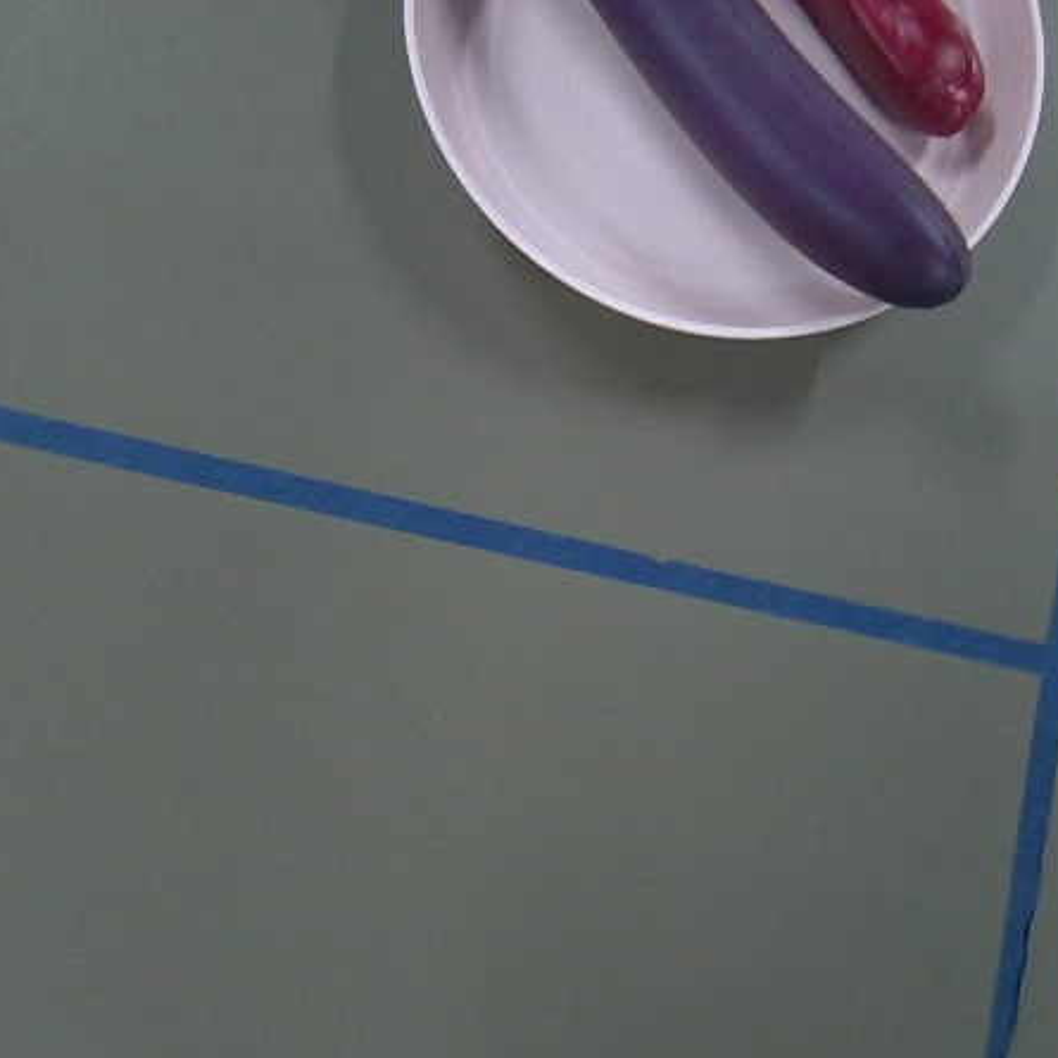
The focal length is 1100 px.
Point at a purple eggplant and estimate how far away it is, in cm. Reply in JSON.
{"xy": [783, 139], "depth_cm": 31.7}
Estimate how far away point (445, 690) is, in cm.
33.0
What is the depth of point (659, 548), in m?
0.34
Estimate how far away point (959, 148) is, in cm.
34.8
